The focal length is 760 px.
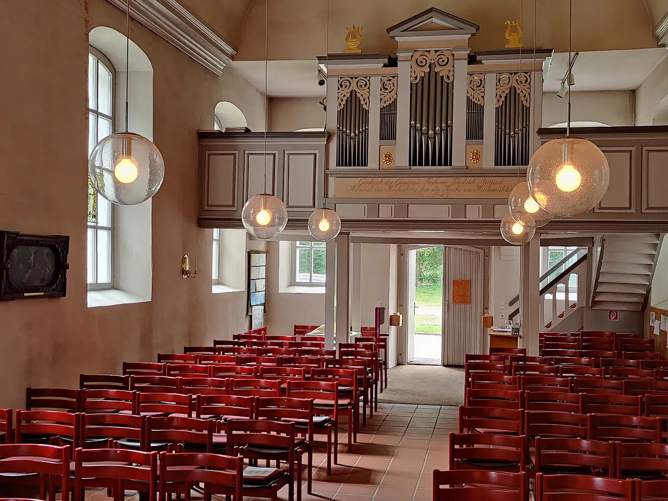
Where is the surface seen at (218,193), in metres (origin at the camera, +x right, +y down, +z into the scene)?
(-1.88, -0.94, 12.41)

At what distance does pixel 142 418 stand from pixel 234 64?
371 inches

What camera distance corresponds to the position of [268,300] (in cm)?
1675

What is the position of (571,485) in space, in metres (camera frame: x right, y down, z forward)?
(1.35, 1.34, 4.27)

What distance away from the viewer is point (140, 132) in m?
10.6

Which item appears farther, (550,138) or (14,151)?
(550,138)

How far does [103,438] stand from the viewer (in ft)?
20.4

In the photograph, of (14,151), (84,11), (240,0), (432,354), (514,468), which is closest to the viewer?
(514,468)

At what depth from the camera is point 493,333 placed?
1358 centimetres

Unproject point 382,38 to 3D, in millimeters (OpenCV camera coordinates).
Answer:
(819, -3591, 12793)

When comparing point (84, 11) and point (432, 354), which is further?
point (432, 354)

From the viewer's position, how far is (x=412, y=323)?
17.9 m

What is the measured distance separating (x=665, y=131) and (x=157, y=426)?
28.0 feet

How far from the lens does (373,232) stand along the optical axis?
1230 centimetres

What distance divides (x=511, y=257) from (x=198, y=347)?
752 cm

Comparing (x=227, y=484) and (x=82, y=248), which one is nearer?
(x=227, y=484)

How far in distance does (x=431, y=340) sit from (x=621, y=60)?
26.5 feet

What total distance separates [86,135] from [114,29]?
1.59 meters

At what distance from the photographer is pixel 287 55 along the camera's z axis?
42.8ft

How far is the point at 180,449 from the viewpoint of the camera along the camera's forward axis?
576cm

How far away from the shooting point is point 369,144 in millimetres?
11874

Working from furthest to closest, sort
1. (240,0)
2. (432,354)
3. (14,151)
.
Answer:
(432,354)
(240,0)
(14,151)

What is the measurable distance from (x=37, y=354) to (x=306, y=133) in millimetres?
5711
